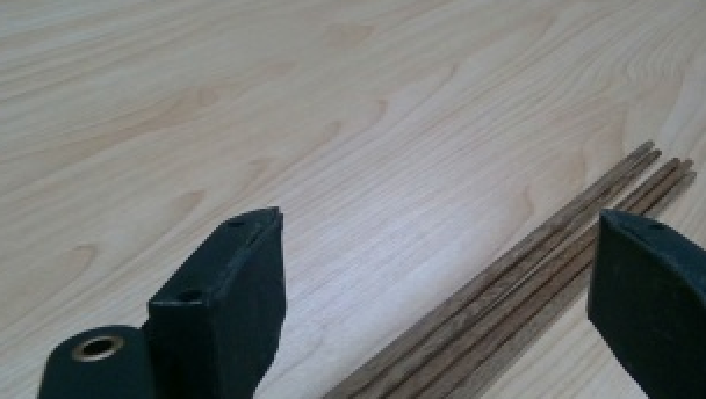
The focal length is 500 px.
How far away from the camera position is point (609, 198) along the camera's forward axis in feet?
0.840

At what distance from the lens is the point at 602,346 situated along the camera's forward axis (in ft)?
0.674

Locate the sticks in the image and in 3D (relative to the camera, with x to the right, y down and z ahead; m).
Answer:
[500, 314], at (0.062, 0.048, 0.204)

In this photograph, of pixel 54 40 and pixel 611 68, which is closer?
pixel 54 40

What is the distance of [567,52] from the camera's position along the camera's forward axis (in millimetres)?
346

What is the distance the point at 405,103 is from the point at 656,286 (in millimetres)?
230

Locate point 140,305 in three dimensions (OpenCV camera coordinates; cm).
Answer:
(-8.3, 4.2, 20.2)

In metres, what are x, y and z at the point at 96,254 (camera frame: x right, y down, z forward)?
(-0.106, 0.023, 0.215)

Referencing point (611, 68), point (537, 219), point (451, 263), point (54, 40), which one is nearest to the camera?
point (451, 263)

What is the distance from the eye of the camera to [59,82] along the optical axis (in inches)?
11.02

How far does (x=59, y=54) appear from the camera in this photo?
0.294 m

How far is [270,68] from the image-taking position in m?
0.303

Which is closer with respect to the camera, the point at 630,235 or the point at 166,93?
the point at 630,235

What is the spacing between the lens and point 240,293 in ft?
0.257

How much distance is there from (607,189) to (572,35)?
0.503ft

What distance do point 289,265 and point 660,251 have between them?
0.163 metres

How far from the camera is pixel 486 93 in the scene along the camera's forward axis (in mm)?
307
